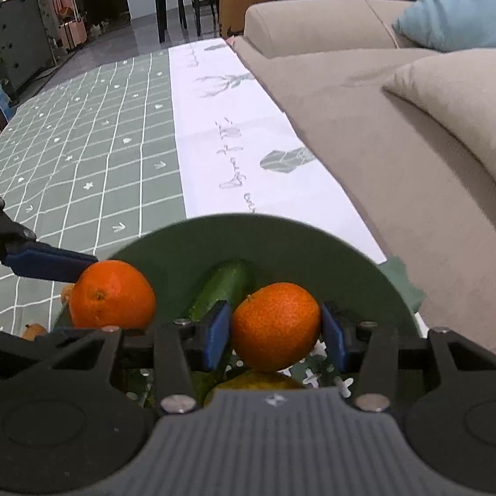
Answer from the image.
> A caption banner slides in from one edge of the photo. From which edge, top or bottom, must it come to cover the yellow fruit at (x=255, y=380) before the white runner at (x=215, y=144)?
bottom
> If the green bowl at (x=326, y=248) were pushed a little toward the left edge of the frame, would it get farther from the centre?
no
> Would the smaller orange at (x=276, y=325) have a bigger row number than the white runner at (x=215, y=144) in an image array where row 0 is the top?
yes
